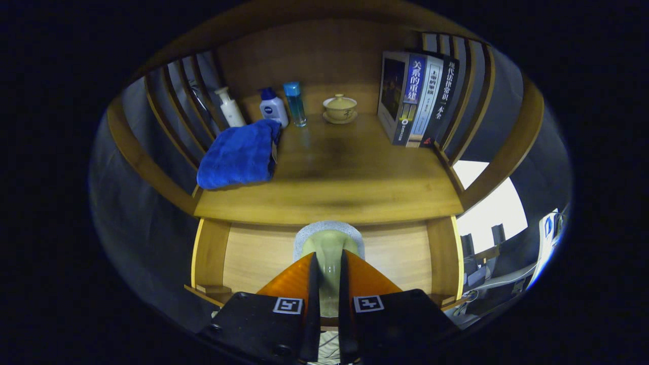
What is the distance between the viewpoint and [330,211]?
0.911 ft

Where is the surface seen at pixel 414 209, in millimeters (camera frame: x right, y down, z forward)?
(151, 41, 265)

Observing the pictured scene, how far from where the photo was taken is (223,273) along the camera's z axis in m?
0.324

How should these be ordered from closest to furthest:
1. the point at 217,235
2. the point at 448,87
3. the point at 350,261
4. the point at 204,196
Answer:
the point at 350,261 → the point at 448,87 → the point at 204,196 → the point at 217,235

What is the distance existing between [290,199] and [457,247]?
13.19 inches

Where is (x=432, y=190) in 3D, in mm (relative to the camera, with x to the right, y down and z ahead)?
(204, 4, 283)

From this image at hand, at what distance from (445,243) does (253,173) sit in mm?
417

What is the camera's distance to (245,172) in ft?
0.920

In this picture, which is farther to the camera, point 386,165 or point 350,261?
point 386,165

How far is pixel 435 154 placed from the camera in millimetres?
340

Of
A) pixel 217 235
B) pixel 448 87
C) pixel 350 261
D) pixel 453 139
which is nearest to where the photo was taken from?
pixel 350 261

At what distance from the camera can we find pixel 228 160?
0.286m

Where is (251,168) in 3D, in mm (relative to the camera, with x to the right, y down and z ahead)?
(-143, -44, 280)

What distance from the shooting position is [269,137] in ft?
1.028

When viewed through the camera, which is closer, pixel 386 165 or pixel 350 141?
pixel 386 165

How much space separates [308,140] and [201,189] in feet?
0.995

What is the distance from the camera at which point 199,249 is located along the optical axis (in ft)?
0.860

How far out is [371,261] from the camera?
0.334 m

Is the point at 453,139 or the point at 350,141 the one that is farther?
the point at 350,141

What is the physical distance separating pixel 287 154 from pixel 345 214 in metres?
0.212

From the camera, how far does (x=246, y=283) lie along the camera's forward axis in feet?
1.028

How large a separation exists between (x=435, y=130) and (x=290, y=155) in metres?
0.345

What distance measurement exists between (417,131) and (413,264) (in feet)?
1.157
